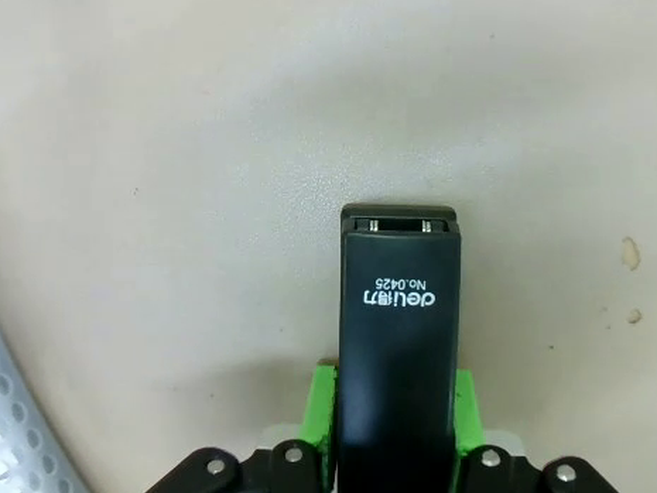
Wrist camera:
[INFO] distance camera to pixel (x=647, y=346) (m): 0.138
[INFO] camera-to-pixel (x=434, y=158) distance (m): 0.137
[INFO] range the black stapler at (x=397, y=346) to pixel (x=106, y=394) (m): 0.123
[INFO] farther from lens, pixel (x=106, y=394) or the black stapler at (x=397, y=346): pixel (x=106, y=394)
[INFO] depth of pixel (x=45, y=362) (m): 0.179
